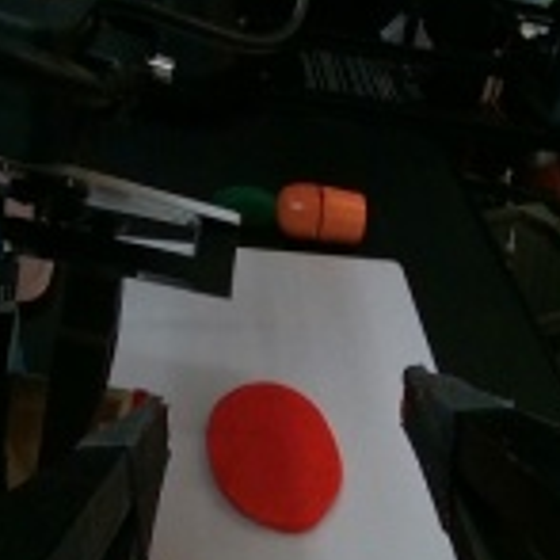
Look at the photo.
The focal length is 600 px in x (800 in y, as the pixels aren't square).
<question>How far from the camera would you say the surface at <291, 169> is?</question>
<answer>That's 54.4 cm.</answer>
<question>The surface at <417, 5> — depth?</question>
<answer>The depth is 74.8 cm.</answer>
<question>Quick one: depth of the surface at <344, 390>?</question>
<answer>That's 37.6 cm.</answer>
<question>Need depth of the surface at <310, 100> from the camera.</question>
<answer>It's roughly 61.1 cm from the lens.</answer>
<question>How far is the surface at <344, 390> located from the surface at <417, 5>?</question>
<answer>Approximately 49.9 cm.</answer>
